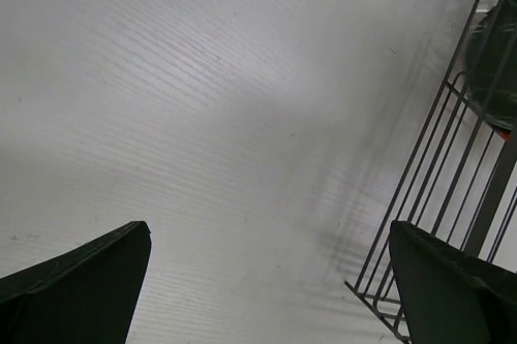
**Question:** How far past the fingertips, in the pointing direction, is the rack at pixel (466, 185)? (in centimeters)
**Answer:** 19

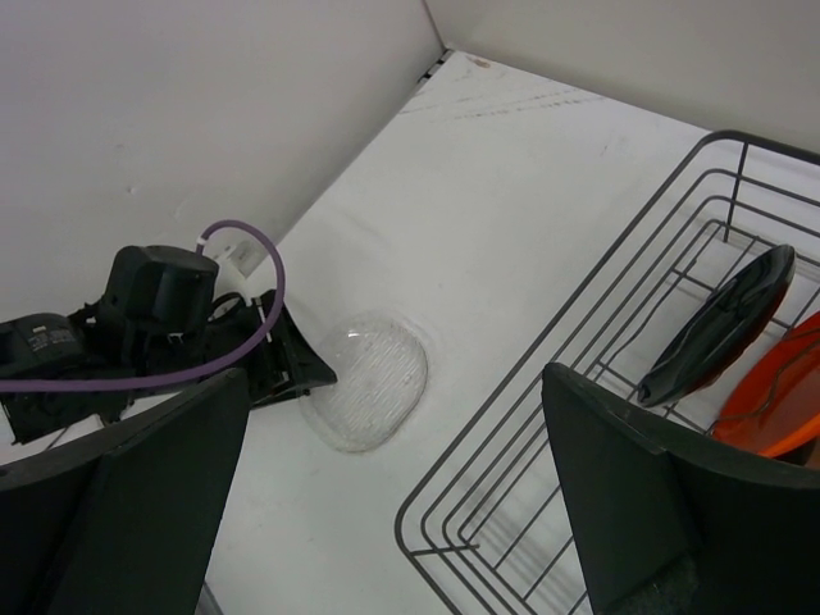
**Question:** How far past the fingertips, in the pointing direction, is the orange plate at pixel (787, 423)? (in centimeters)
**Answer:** 6

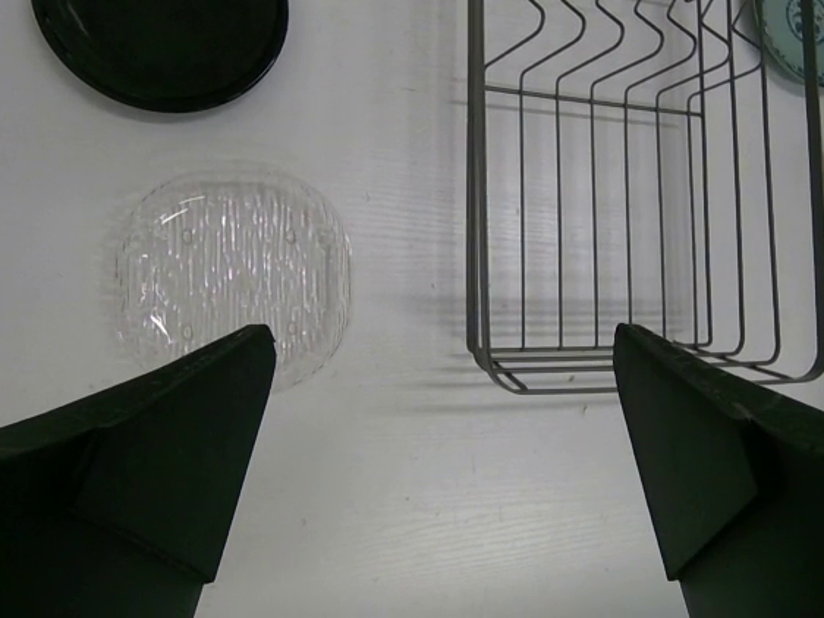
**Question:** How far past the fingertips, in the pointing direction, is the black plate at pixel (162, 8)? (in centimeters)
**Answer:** 29

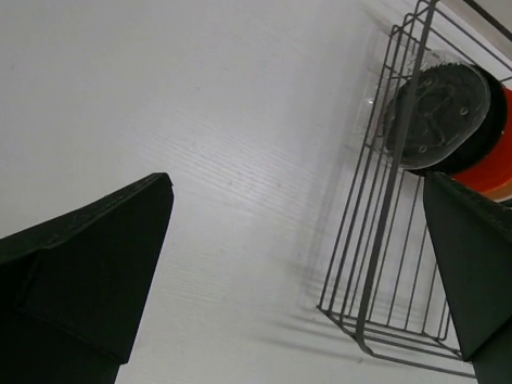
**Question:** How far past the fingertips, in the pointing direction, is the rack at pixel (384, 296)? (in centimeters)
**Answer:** 9

